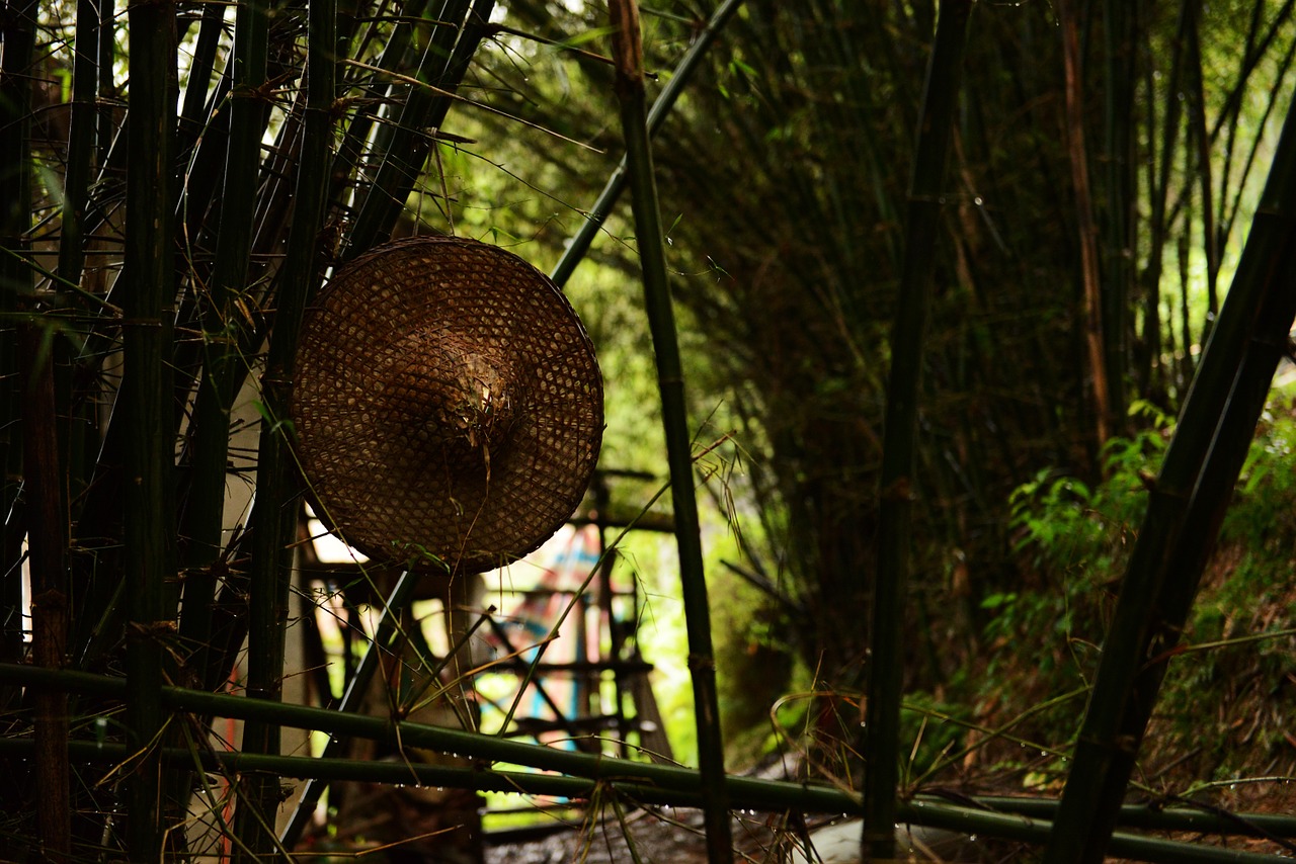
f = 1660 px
the woven straw hat @ 444,406 - width (cm): 43
